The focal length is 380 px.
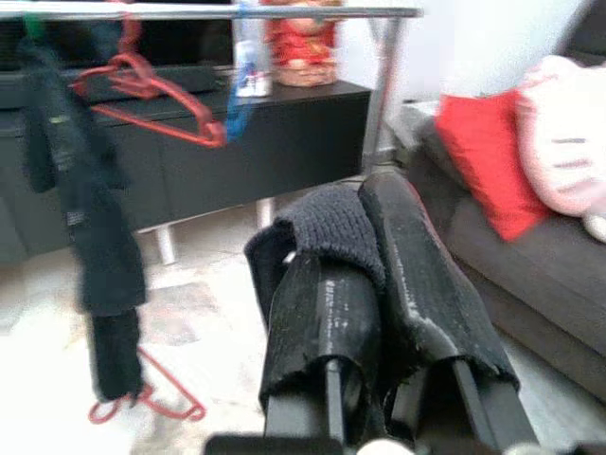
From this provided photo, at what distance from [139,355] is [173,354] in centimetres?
35.2

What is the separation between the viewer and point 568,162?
808 mm

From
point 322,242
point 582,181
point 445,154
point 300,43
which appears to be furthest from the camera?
point 300,43

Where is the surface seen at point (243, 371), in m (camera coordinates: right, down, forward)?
(-0.152, 0.383, 0.985)

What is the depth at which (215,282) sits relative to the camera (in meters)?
1.263

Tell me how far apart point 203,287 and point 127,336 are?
1.971 ft

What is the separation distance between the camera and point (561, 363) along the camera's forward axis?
940 mm

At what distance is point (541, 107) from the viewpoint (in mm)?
819

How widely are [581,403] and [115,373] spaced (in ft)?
3.610

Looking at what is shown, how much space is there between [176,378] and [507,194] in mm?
912

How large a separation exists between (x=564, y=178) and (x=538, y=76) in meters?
0.231

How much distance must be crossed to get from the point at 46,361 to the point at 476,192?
1154 millimetres

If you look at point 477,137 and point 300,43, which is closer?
point 477,137

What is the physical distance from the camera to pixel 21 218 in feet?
2.962

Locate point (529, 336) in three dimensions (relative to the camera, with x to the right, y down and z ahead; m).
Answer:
(0.584, 0.296, 0.982)

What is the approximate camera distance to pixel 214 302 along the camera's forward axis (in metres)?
1.183

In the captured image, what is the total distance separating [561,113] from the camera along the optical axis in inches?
31.87

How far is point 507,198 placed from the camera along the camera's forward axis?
34.88 inches

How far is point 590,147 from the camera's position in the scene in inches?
31.77

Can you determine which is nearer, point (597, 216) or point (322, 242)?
point (322, 242)

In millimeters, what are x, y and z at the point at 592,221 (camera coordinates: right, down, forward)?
(621, -1, 820)

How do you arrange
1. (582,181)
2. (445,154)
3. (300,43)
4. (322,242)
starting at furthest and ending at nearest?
(300,43), (445,154), (582,181), (322,242)
